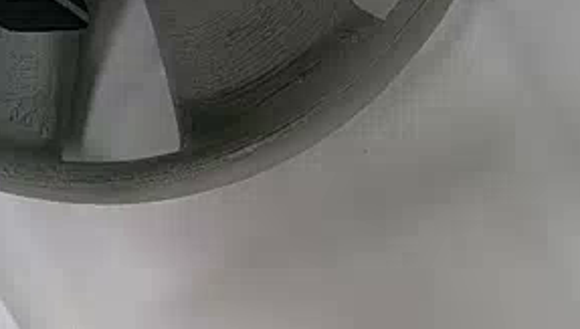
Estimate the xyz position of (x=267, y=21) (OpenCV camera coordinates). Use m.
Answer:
(-0.008, -0.055, 0.171)

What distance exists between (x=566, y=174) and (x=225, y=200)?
0.147 m

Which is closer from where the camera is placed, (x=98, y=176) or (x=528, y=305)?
(x=98, y=176)

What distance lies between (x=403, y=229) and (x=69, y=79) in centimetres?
15.3

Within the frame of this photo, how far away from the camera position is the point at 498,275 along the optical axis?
0.183m

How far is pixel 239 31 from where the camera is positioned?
0.561 feet

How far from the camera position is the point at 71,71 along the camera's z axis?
0.185 m

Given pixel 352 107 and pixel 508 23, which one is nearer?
pixel 352 107

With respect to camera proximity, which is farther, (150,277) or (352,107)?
(150,277)

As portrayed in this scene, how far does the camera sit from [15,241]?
0.635ft

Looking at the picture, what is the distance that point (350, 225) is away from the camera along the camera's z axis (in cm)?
18.7

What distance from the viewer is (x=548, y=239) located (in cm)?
18.3

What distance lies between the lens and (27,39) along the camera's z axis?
6.85 inches

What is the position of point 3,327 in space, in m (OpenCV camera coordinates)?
(-0.130, 0.074, 0.194)

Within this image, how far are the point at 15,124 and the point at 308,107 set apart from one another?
0.378 ft

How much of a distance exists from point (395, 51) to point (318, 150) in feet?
0.182

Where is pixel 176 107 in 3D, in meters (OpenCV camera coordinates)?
(-0.045, -0.022, 0.177)

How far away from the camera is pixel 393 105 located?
0.187 m

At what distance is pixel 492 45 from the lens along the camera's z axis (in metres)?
0.186

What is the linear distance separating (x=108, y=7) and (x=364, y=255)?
15.2 cm

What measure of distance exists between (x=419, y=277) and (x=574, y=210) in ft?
0.238
